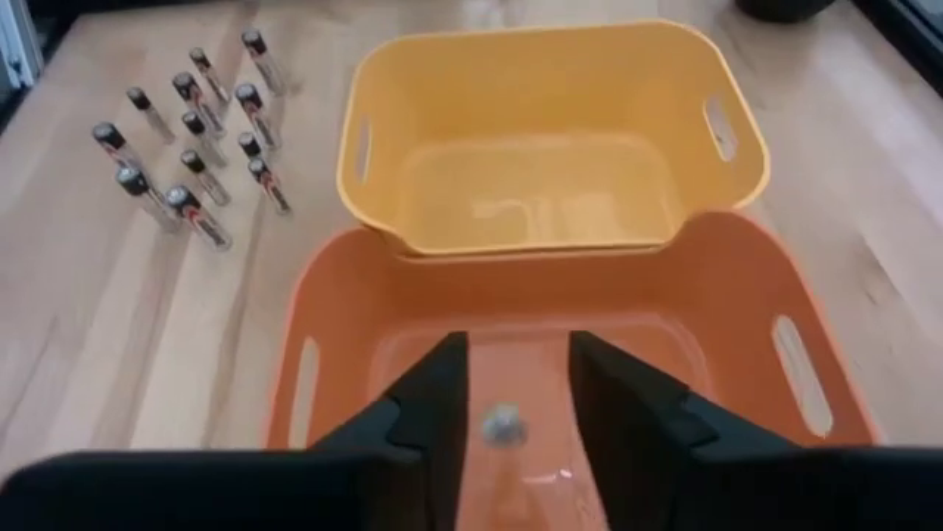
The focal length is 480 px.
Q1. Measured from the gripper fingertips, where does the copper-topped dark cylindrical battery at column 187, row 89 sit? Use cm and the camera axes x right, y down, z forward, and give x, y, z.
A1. (-20.4, -14.0, 21.1)

